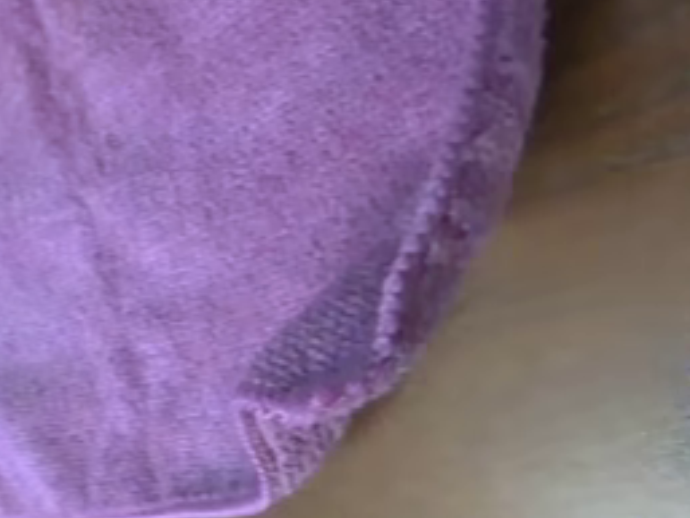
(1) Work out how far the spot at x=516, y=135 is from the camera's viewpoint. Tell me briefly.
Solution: 138 millimeters.
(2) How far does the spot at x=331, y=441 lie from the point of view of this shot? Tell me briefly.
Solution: It's about 181 millimeters away.
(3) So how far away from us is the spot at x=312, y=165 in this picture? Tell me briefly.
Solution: The depth is 193 millimeters.
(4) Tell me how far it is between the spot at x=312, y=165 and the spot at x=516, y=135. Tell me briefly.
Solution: ~64 millimeters
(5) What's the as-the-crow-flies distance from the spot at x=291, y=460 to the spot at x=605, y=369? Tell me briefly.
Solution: It's about 61 millimeters.
